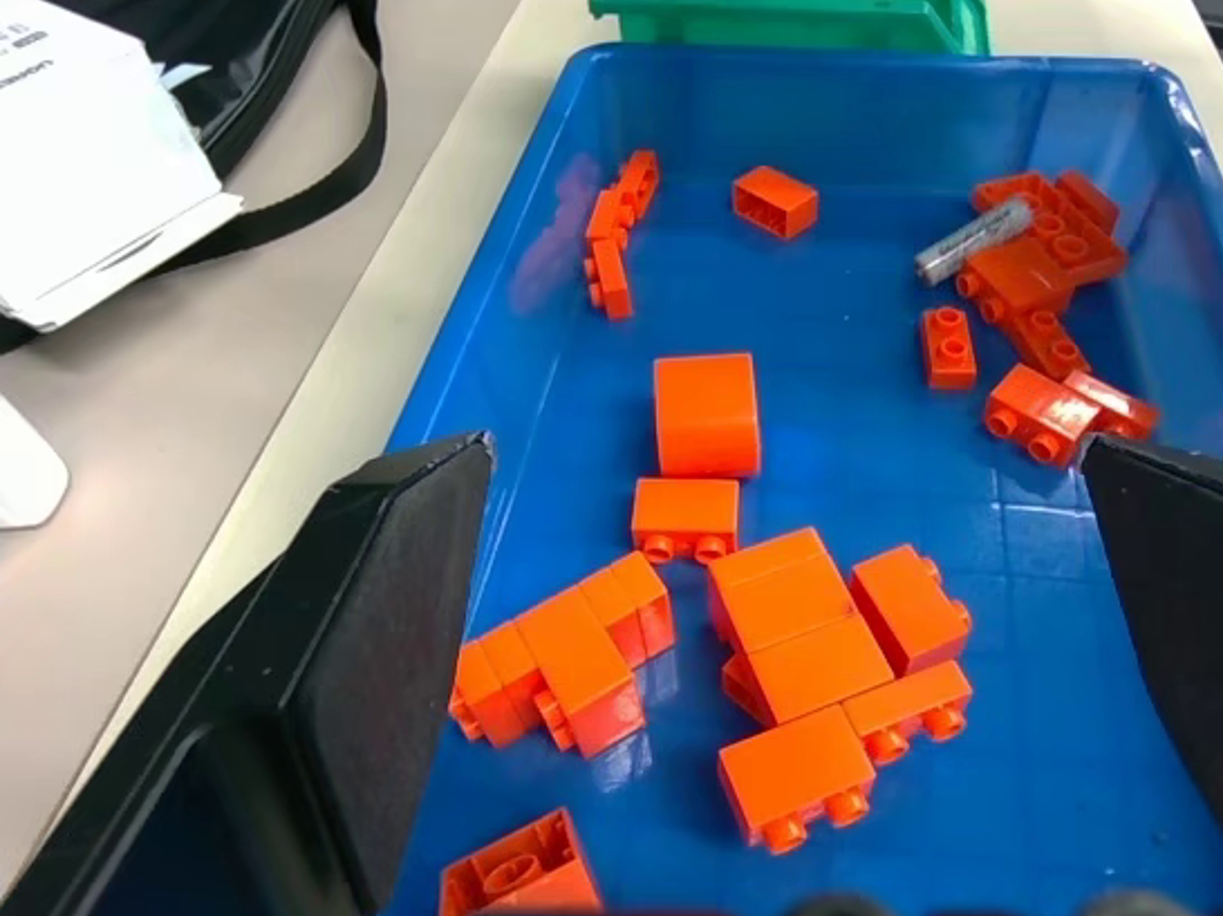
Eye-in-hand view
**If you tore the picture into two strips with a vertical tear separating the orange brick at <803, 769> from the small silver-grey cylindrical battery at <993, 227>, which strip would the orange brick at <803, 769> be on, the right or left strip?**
left

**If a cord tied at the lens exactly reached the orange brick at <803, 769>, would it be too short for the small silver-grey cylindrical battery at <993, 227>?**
yes

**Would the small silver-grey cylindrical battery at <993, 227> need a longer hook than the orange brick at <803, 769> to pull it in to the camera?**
yes

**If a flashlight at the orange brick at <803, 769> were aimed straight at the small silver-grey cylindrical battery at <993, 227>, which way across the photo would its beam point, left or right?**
right

